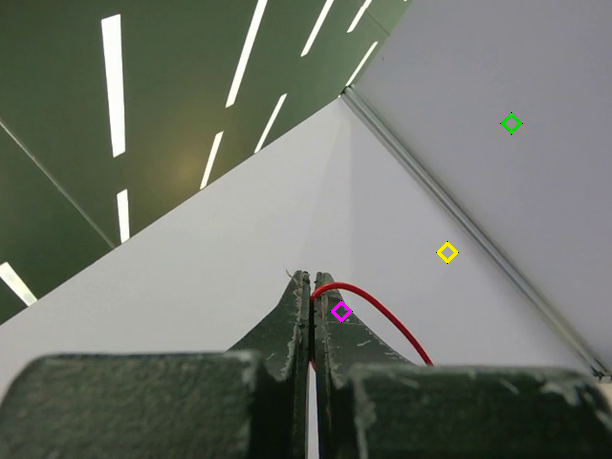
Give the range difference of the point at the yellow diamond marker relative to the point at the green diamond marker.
approximately 0.173 m
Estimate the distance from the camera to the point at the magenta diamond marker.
approximately 0.105 m
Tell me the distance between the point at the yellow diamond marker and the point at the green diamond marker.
approximately 0.329 m
